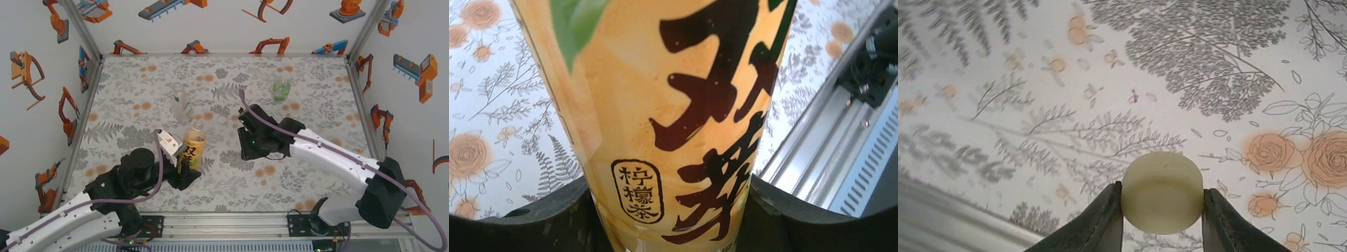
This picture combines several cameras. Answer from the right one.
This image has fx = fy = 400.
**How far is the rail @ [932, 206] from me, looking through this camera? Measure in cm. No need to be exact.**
33 centimeters.

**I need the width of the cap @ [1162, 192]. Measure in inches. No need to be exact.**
1 inch.

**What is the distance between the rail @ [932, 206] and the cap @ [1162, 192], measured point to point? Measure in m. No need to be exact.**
0.28 meters.

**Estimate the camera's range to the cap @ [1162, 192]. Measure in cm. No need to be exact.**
14 centimeters.

